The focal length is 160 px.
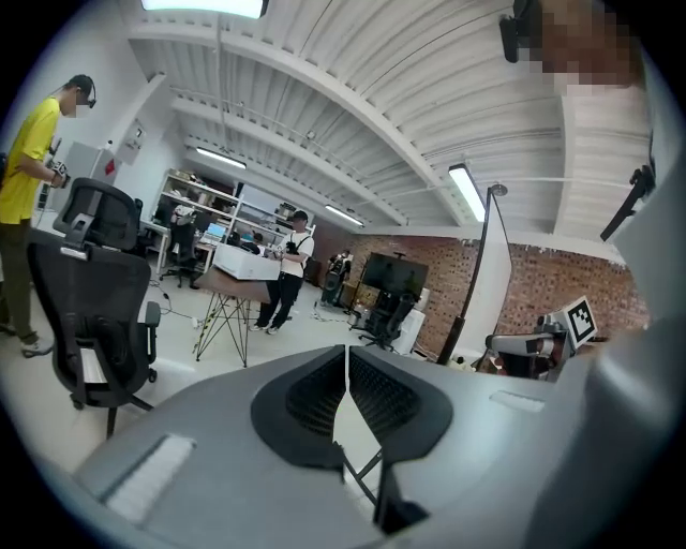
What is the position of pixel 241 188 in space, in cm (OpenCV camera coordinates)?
(-284.9, -217.3, 367.7)

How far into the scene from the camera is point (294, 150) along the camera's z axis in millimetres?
2315

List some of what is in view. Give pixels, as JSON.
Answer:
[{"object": "office chair", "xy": [103, 321]}]

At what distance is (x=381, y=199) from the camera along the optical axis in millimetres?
3429

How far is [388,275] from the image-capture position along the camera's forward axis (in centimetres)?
314.2

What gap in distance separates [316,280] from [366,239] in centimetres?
214.0

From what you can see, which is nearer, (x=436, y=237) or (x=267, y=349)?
(x=267, y=349)

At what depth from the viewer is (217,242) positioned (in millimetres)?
2568

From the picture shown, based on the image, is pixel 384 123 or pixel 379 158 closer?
pixel 384 123

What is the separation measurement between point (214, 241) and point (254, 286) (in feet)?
7.00

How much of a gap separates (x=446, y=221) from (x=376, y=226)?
2.15 metres

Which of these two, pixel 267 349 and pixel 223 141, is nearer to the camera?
pixel 267 349

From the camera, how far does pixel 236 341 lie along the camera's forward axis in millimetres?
1501

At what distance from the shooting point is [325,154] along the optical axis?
2455mm

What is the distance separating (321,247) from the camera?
214.69 inches

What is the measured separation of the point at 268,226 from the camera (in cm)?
371.9

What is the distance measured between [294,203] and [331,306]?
3.00 m

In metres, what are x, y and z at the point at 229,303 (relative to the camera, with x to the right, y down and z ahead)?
(-1.879, 0.578, 2.243)
